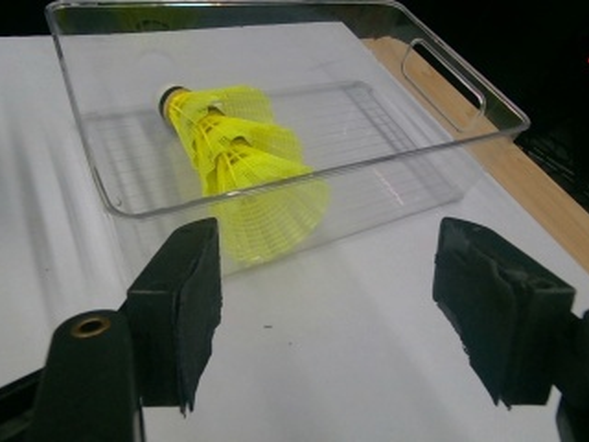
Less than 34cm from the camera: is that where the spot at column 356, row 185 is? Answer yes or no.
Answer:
Yes
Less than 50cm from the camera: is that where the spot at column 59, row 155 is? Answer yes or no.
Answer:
Yes
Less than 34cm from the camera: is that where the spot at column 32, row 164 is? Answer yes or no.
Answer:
Yes
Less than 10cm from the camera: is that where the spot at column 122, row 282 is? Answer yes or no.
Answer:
No
